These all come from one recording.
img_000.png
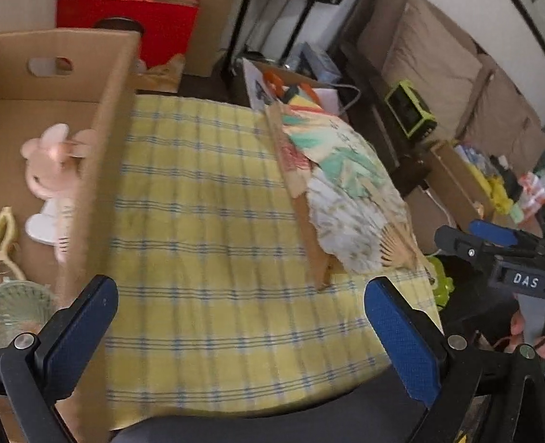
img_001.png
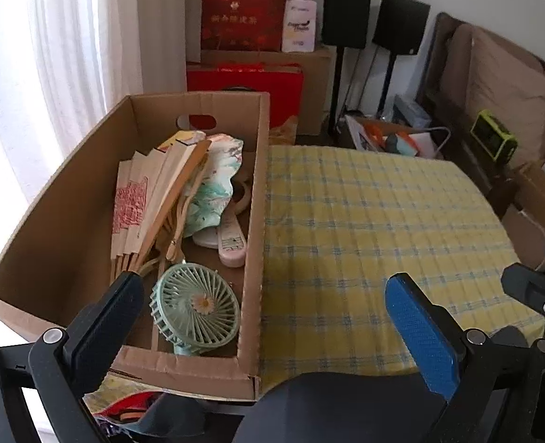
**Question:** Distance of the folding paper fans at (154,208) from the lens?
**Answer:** 0.304 meters

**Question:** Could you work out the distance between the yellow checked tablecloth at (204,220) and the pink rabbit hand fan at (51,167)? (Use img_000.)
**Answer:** 0.167 meters

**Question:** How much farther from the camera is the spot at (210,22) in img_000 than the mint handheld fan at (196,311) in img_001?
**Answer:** 0.345 meters

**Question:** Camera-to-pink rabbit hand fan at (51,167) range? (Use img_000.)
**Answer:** 0.218 meters

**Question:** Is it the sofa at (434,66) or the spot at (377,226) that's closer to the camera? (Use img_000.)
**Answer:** the spot at (377,226)

